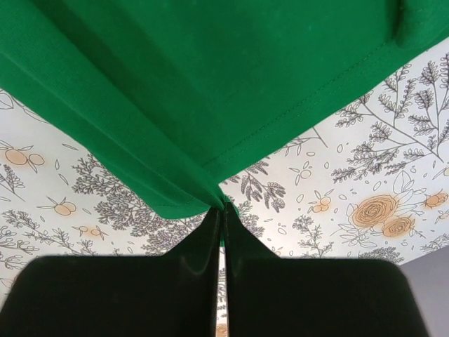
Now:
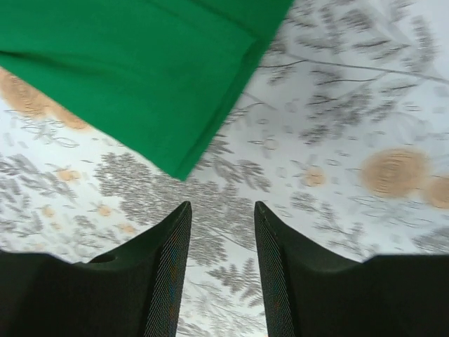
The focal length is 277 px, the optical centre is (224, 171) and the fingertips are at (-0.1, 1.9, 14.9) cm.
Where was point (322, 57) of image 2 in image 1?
[385, 116]
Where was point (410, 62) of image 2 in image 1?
[432, 140]
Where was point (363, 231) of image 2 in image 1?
[331, 248]
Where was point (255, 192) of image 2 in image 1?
[266, 210]
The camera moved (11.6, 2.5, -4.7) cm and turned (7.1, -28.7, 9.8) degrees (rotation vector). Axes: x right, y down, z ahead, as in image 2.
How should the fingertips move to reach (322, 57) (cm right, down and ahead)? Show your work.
Same point in image 1: (385, 116)
Lens distortion: small
With the camera's turn undone = (385, 116) rotated by (-7.1, 28.7, -9.8) degrees = (647, 70)
Shift in x = 647 - 322 = 325 px
Pixels from centre = 647 - 224 = 423 px
Depth = (focal length · move right - pixels from centre · move ahead) / shift = (277 · 11.6 - 423 · (-4.7)) / 325 = (3213.2 - (-1988.1)) / 325 = 5201.3 / 325 = 16.0 cm
Right of the camera = (x - centre x) · depth / focal length = (322 - 224) · 16.0 / 277 = 5.7 cm
Down from the camera = (y - centre y) · depth / focal length = (57 - 171) · 16.0 / 277 = -6.6 cm
Offset = (right, down, depth) - fingertips = (5.7, -6.6, 16.0) - (-0.1, 1.9, 14.9) = (5.8, -8.5, 1.1) cm
If I closed now, would that point be between the fingertips? no
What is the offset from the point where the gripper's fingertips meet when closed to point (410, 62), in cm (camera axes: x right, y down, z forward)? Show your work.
Same point in image 1: (432, 140)
Lens distortion: small
With the camera's turn undone = (432, 140) rotated by (-7.1, 28.7, -9.8) degrees = (801, 79)
Shift in x = 801 - 410 = 391 px
Pixels from centre = 801 - 224 = 577 px
Depth = (focal length · move right - pixels from centre · move ahead) / shift = (277 · 11.6 - 577 · (-4.7)) / 391 = (3213.2 - (-2711.9)) / 391 = 5925.1 / 391 = 15.2 cm
Right of the camera ≈ 10.4 cm
Down from the camera ≈ -6.1 cm
Offset = (right, down, depth) - fingertips = (10.4, -6.1, 15.2) - (-0.1, 1.9, 14.9) = (10.5, -8.0, 0.3) cm
If I closed now, would that point be between the fingertips? no
